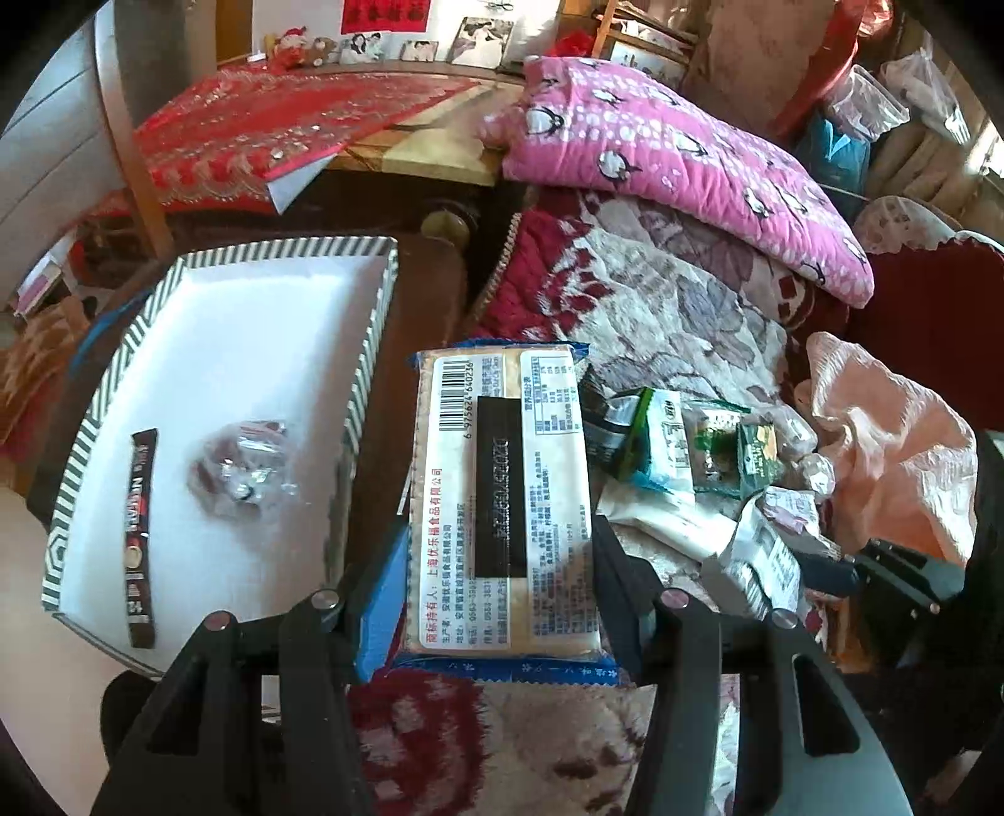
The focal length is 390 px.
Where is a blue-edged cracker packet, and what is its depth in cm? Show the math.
Location: (499, 503)
Edges: (410, 508), (590, 513)
Apparent span = √((590 - 410)² + (513 - 508)²) = 180 px
Physical span ≈ 5.4 cm
Distance from the camera = focal length × physical span / apparent span = 390 × 5.4 / 180 = 11.7 cm
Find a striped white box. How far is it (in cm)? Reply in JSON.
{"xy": [371, 352], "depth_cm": 23.3}
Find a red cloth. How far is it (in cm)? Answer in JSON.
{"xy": [277, 126], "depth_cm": 49.0}
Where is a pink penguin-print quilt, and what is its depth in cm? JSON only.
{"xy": [678, 157], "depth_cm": 34.0}
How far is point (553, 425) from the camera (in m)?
0.12
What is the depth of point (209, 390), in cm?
22.3
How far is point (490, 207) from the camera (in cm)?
50.1
